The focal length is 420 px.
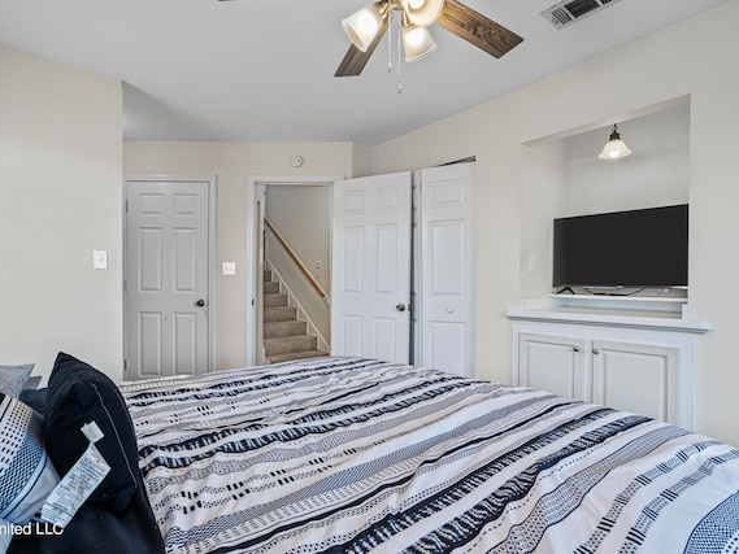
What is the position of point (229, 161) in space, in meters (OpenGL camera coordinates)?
(-1.36, 1.12, -4.08)

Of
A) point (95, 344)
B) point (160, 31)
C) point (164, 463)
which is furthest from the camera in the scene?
point (95, 344)

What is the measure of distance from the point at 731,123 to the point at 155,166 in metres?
4.31

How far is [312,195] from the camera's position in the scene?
5.72m

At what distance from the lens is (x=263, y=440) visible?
119cm

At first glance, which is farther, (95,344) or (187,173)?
(187,173)

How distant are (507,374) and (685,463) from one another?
2.09 meters

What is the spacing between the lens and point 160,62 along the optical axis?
257 centimetres

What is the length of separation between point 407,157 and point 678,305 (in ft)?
7.89

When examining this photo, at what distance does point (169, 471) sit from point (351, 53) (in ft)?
5.78

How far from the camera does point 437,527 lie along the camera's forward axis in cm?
79

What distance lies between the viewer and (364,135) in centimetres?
393

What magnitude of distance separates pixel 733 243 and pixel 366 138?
2879mm

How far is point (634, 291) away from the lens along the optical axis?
2.88m

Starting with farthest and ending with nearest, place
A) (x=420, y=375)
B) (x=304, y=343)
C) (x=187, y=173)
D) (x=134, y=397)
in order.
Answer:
(x=304, y=343)
(x=187, y=173)
(x=420, y=375)
(x=134, y=397)

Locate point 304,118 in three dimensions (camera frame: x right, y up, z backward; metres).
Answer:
(-0.53, 1.30, -3.47)

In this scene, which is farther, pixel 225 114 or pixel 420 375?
pixel 225 114

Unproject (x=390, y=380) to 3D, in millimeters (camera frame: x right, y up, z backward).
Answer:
(88, -442, -1806)

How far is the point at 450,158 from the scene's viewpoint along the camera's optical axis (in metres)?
3.48

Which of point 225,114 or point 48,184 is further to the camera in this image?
point 225,114

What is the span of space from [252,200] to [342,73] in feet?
7.32

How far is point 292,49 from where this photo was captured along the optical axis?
2.42 meters

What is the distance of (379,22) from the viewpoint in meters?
1.68
